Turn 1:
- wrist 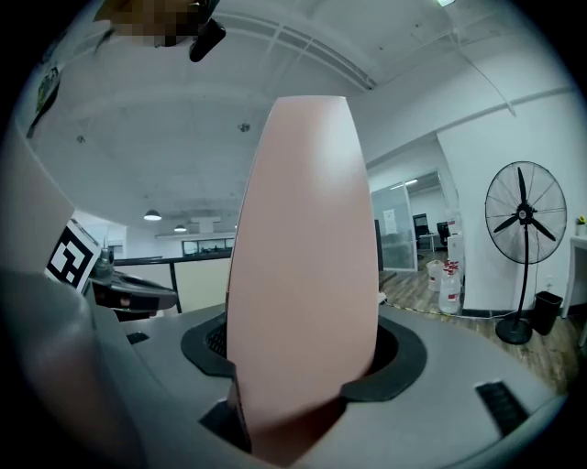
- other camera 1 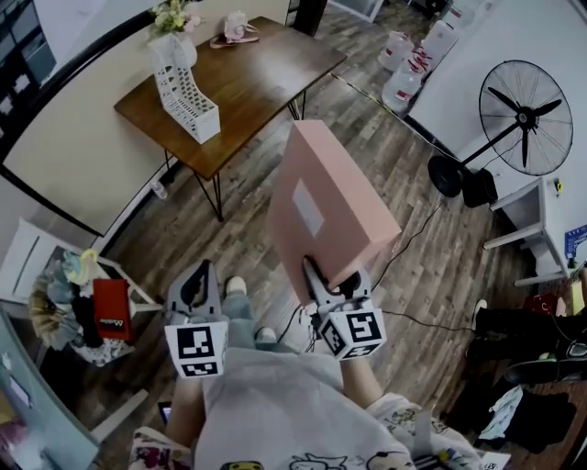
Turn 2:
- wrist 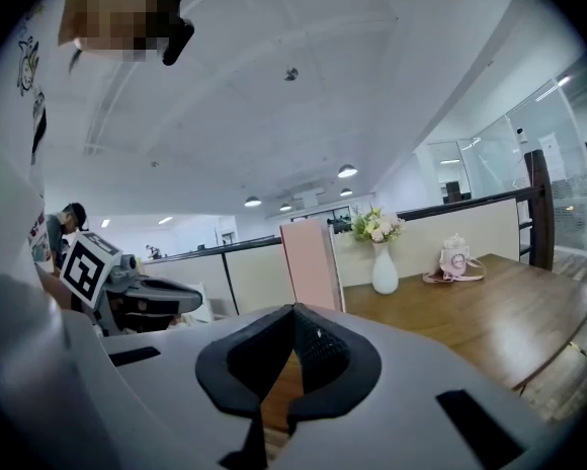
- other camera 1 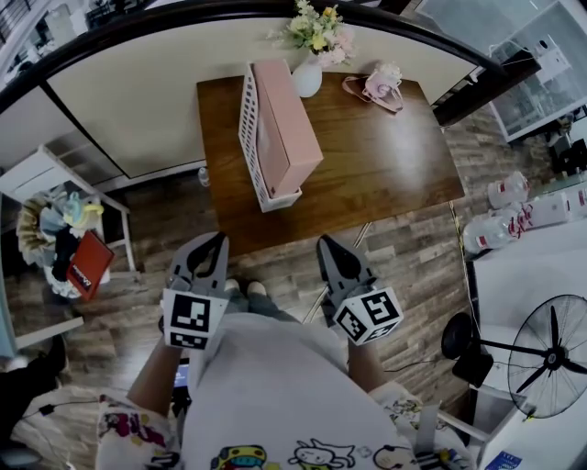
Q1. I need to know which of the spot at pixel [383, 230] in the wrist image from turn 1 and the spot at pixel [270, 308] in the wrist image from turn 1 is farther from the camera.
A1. the spot at pixel [383, 230] in the wrist image from turn 1

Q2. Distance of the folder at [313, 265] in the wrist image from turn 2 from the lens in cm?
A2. approx. 21.9 cm

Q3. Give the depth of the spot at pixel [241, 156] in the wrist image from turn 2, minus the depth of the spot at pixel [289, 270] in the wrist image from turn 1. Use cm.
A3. 367.9 cm

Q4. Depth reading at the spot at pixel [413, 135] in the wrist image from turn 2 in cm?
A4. approx. 195.7 cm

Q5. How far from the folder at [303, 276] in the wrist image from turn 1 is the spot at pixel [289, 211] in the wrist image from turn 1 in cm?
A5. approx. 3.7 cm

